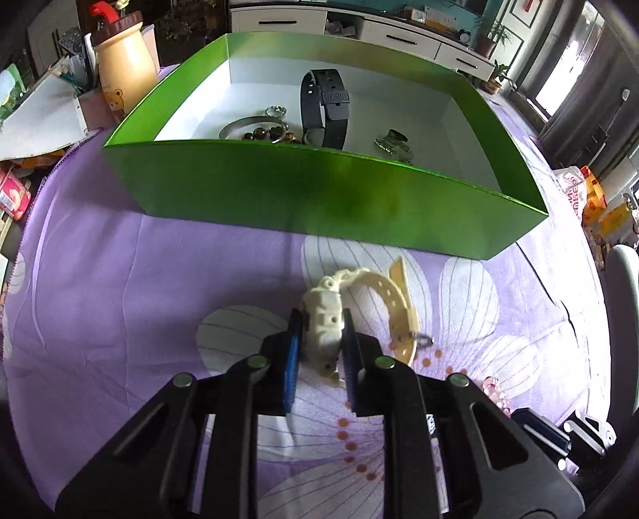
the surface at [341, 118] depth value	0.16 m.
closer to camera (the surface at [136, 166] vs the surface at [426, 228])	The surface at [136, 166].
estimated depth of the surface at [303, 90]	0.17 m.
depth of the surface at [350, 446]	0.11 m.
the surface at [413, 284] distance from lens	0.16 m.
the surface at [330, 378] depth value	0.11 m.
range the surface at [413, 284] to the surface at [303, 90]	0.17 m.
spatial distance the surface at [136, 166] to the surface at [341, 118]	0.14 m.
